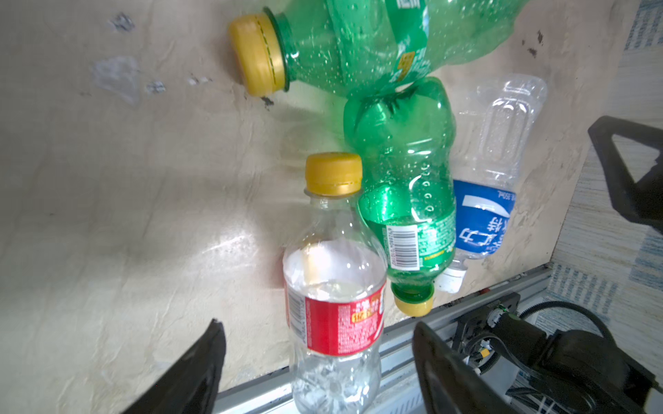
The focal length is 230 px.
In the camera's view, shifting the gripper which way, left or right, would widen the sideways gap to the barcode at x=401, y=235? Left
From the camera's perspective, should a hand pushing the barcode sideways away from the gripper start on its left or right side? Left
